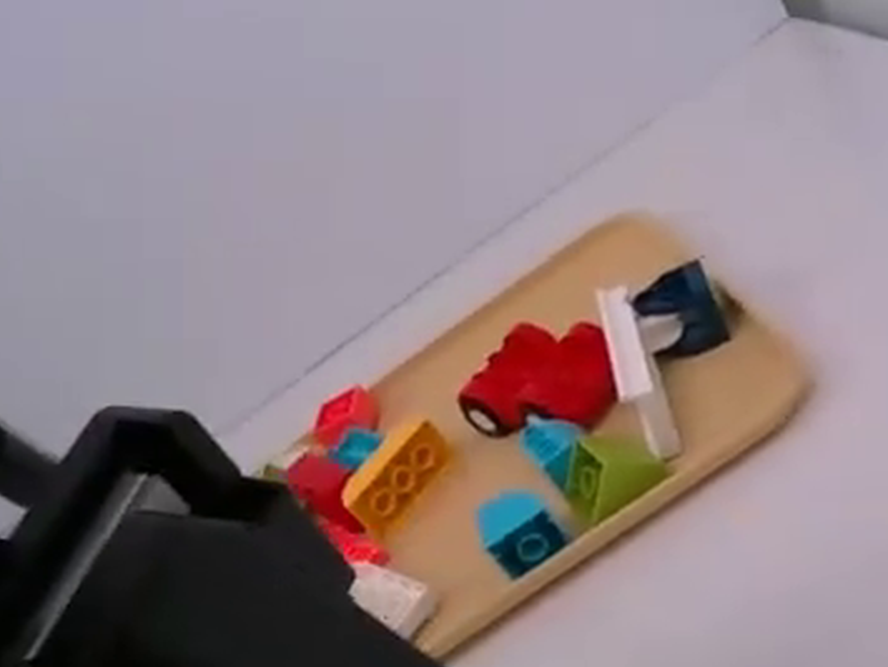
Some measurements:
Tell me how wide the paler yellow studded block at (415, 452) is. 3.4 cm
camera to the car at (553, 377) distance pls 48.5 cm
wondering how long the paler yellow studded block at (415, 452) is 6.2 cm
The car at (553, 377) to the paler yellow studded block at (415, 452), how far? 8.9 cm
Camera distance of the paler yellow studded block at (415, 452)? 51.9 cm
